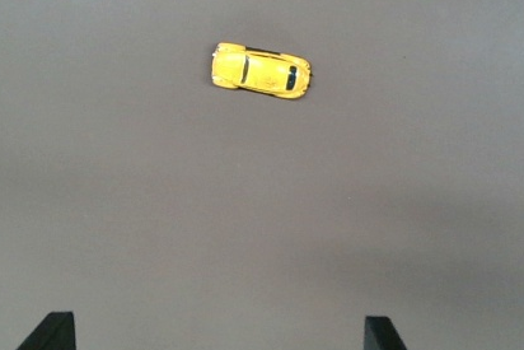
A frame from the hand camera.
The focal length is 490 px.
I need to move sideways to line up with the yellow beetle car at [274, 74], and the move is 33 mm to the right.
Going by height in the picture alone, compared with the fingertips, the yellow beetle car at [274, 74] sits higher.
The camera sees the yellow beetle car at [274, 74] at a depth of 514 mm.
